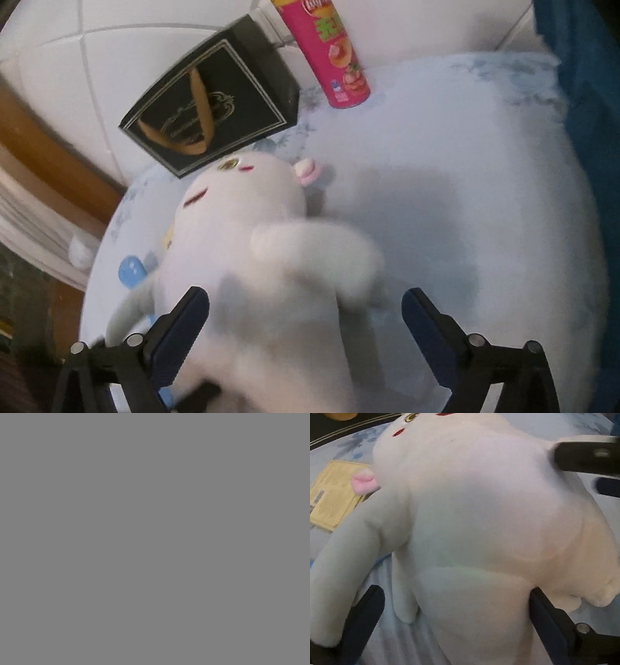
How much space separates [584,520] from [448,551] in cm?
9.0

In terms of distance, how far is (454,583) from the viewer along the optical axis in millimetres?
101

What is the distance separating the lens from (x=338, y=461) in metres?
0.221

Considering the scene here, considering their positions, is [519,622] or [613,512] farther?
[613,512]

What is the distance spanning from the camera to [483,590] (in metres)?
0.100

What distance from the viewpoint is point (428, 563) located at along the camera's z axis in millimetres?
104

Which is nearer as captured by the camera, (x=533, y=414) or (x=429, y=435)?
(x=429, y=435)

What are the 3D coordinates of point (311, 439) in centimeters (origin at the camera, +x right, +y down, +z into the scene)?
(-27.1, -17.6, 23.3)

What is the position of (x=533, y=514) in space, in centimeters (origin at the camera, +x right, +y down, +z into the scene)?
(3.7, -1.3, 10.0)

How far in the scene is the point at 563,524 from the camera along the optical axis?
10.5 cm

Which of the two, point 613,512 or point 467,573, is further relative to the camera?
point 613,512

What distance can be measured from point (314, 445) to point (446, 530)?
343 mm

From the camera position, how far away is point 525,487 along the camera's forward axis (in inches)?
3.97

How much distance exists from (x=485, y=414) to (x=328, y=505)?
0.202 m

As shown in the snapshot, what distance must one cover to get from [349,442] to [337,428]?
0.042 m

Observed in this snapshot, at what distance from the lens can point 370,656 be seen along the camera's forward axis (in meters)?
0.141

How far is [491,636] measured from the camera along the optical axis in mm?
101

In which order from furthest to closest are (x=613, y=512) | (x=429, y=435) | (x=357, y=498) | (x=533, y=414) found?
(x=533, y=414), (x=613, y=512), (x=357, y=498), (x=429, y=435)

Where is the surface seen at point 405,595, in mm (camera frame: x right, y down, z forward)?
(-53, 51, 163)

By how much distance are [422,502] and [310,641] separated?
0.293 feet

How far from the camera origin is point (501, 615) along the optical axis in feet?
0.330

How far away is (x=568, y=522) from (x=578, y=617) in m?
0.129

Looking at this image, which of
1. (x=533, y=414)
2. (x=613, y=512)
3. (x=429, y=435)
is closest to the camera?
(x=429, y=435)
